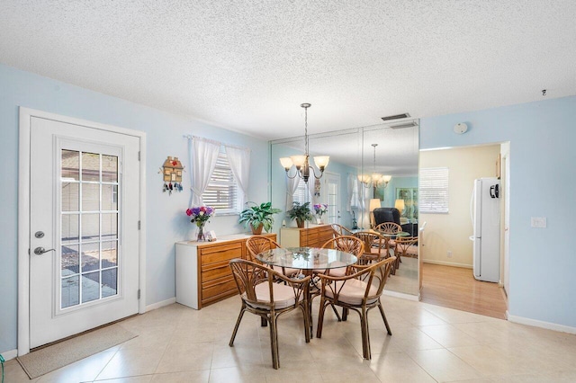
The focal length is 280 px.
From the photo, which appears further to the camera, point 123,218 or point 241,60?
point 123,218

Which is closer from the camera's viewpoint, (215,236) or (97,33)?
(97,33)

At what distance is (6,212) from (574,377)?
4901 millimetres

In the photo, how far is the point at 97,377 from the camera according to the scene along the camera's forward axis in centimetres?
215

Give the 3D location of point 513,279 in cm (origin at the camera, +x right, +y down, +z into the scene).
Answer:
(267, 104, 326)

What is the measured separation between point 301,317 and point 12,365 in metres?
2.62

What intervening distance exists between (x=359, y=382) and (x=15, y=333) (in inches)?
117

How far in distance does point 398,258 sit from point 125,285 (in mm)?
3584

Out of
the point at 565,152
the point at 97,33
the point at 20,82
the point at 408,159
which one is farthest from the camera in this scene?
the point at 408,159

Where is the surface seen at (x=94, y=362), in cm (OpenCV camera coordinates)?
(-164, 146, 234)

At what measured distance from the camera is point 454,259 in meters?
5.58

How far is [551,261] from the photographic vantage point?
10.00ft

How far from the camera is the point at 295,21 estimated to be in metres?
1.78

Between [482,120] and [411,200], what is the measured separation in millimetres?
1309

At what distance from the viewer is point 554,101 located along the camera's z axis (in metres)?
3.06

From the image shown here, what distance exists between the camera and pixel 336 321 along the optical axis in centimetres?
313

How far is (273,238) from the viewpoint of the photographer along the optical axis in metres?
4.53

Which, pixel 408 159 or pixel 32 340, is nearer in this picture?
pixel 32 340

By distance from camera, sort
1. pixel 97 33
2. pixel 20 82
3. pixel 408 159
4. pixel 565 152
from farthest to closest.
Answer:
pixel 408 159, pixel 565 152, pixel 20 82, pixel 97 33

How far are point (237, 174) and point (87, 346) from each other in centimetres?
285

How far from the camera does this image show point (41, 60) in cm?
232

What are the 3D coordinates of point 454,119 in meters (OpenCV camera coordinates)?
(2.22, -0.96, 3.65)

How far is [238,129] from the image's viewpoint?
457 centimetres
